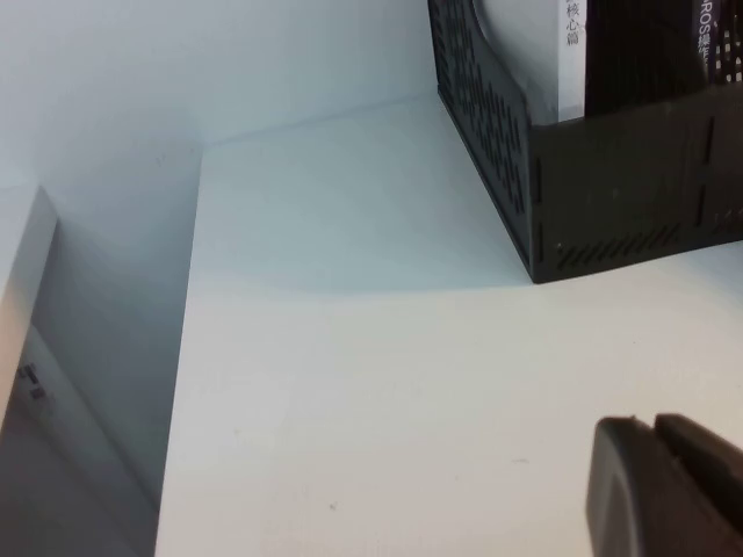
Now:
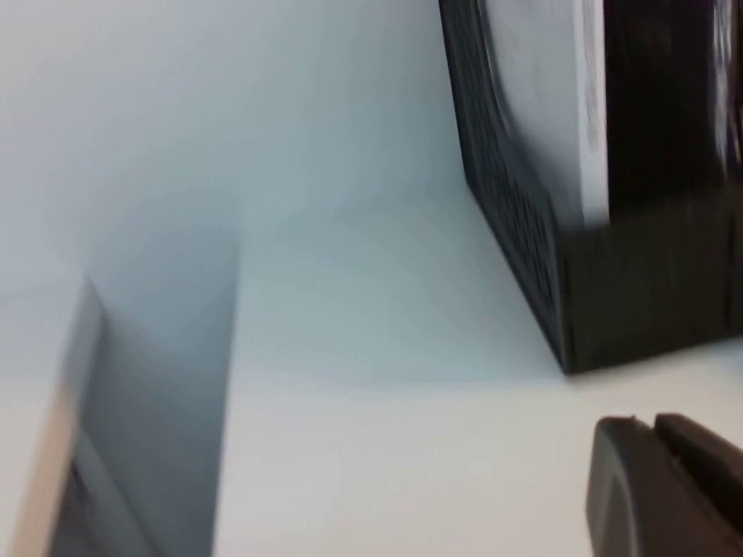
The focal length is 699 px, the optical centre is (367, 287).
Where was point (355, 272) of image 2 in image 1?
[321, 181]
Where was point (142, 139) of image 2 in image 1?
[93, 33]
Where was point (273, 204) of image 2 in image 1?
[236, 110]
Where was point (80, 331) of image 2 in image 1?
[32, 239]
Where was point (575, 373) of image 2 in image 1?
[543, 282]
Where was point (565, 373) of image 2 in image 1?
[533, 281]
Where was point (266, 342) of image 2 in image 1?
[227, 251]
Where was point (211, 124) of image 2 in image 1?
[169, 19]
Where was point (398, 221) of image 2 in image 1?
[367, 130]
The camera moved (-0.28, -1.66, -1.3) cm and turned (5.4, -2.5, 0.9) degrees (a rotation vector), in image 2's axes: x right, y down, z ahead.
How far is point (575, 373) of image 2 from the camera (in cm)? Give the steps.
Same point in image 1: (543, 282)
Lens distortion: small
Without the rotation = (543, 282) rotated by (-5.4, 2.5, -0.9) degrees = (577, 345)
Parallax in y = 345 - 373 = -28 px
Pixels from centre = 345 - 287 = 58 px
Depth = (focal length × move down - pixels from centre × move ahead) / parallax = (699 × (-1.66) - 58 × (-1.3)) / (-28) = (-1160.34 - (-75.4)) / (-28) = -1084.94 / (-28) = 38.7 cm
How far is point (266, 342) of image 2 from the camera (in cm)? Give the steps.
Same point in image 1: (227, 251)
Lens distortion: small
Without the rotation = (227, 251) rotated by (-5.4, 2.5, -0.9) degrees = (258, 319)
Parallax in y = 319 - 342 = -23 px
Pixels from centre = 319 - 287 = 32 px
Depth = (focal length × move down - pixels from centre × move ahead) / parallax = (699 × (-1.66) - 32 × (-1.3)) / (-23) = (-1160.34 - (-41.6)) / (-23) = -1118.74 / (-23) = 48.6 cm
